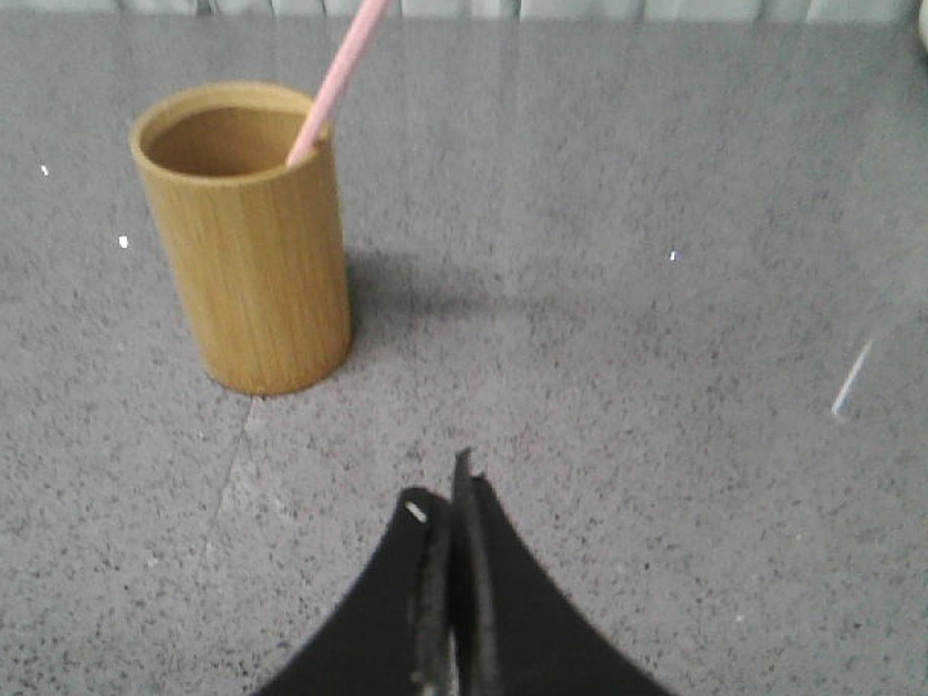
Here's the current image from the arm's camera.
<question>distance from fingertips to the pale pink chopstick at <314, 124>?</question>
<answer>Around 8.8 in to the pale pink chopstick at <314, 124>.</answer>
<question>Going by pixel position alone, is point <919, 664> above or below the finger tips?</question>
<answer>In the frame, point <919, 664> is below the finger tips.</answer>
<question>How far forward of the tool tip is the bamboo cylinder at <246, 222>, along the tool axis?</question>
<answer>8.0 in ahead.</answer>
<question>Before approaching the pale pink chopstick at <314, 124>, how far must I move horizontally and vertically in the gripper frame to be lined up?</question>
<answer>To line the gripper up with the pale pink chopstick at <314, 124> in its own frame, it should move 2.1 in to the left and 1.7 in up.</answer>
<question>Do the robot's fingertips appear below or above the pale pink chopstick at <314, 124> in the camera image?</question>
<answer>The robot's fingertips appear below the pale pink chopstick at <314, 124> in the camera image.</answer>
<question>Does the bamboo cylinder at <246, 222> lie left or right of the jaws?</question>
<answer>Easy: left.</answer>
